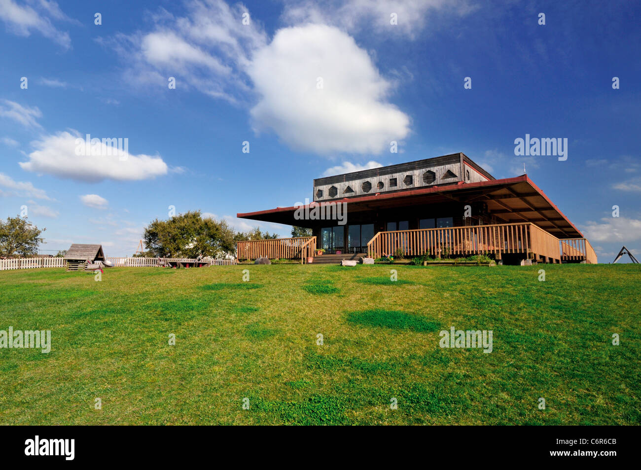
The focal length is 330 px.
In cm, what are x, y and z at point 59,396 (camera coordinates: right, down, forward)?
(-388, 240, 496)

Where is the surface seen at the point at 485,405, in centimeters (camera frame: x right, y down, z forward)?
(215, 222, 436)

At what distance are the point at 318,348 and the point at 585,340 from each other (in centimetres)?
478

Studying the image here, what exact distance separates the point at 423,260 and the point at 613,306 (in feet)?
30.3

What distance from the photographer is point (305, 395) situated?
4.69 m

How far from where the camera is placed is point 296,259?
70.5 feet

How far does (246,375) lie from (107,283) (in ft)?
35.9

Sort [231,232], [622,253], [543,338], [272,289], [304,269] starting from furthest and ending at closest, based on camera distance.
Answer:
[231,232] > [622,253] > [304,269] > [272,289] > [543,338]

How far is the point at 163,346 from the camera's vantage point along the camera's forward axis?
6.52 m

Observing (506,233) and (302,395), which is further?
(506,233)

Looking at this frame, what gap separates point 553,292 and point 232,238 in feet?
161

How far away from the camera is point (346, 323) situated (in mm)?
7320

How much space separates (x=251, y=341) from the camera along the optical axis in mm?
6574

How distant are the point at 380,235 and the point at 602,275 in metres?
10.3

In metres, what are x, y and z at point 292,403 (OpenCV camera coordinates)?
(-0.38, 2.28, 4.52)

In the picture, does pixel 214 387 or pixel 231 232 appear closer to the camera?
pixel 214 387

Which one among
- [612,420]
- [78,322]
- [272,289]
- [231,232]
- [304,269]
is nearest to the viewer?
[612,420]

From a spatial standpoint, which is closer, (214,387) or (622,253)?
(214,387)

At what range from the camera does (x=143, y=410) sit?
15.0 ft

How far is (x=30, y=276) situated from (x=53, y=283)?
6529mm

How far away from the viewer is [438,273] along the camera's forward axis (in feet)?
40.9

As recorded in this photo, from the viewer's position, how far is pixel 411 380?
196 inches

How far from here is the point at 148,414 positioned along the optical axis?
4.47m
